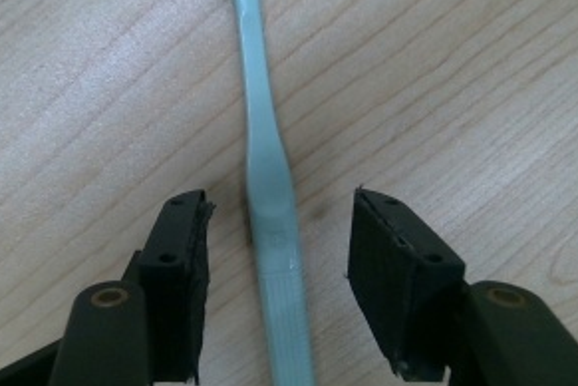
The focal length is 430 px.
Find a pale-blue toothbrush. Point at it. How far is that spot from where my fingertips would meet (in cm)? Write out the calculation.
Where the fingertips would meet: pixel (273, 208), depth ≈ 11.2 cm
Pale-blue toothbrush: pixel (271, 209), depth ≈ 11.7 cm
Forward = object depth − fingertip depth = 11.7 − 11.2 = 0.5 cm
Right of the fingertips ≈ 0.0 cm
Down from the fingertips ≈ 0.0 cm
Straight-line distance = √(forward² + right² + down²) = √(0.5² + 0.0² + 0.0²) = 0.5 cm
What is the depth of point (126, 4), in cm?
10.7
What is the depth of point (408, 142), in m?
0.119
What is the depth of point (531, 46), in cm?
11.3
